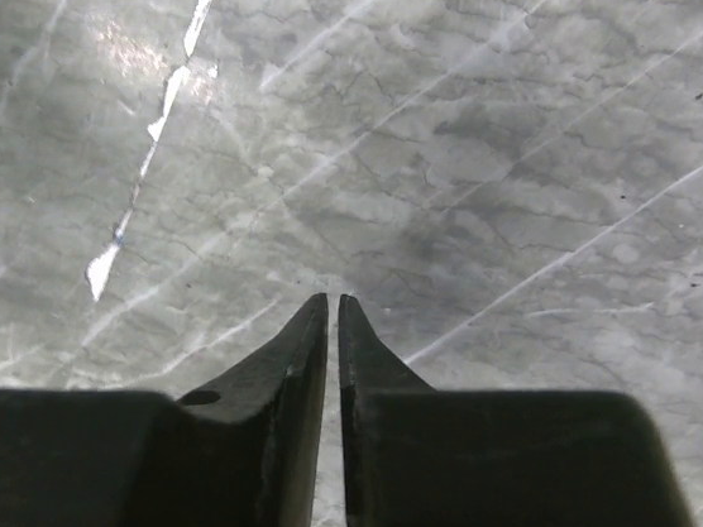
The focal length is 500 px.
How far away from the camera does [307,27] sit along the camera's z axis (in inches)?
5.16

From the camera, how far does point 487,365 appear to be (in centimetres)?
19.3

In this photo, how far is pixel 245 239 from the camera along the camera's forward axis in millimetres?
163

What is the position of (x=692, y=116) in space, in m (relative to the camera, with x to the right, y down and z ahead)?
(0.102, -0.044, 0.147)

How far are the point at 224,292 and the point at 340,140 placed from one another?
6.7 cm

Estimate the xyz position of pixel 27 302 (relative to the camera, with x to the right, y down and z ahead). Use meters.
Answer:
(-0.113, 0.014, 0.173)

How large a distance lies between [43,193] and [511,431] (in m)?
0.163

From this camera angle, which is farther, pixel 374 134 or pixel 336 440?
pixel 336 440

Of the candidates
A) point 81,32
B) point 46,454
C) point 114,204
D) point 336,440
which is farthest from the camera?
point 336,440

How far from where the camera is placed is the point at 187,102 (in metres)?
0.140

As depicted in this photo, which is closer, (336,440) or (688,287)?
(688,287)

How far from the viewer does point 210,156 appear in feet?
0.487

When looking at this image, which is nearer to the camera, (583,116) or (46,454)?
(46,454)

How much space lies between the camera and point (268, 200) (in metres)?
0.156

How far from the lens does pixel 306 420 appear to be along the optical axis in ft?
0.338

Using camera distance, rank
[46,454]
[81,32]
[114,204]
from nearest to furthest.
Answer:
[46,454] < [81,32] < [114,204]

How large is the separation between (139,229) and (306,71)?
2.90 inches

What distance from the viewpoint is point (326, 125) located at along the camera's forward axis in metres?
0.145

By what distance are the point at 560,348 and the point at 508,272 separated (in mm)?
42

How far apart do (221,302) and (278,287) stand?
0.021 metres

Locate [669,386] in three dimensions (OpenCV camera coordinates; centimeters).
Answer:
(12.8, 4.9, 20.2)

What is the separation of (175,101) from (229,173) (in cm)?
2.5

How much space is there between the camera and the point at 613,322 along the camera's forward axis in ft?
0.605
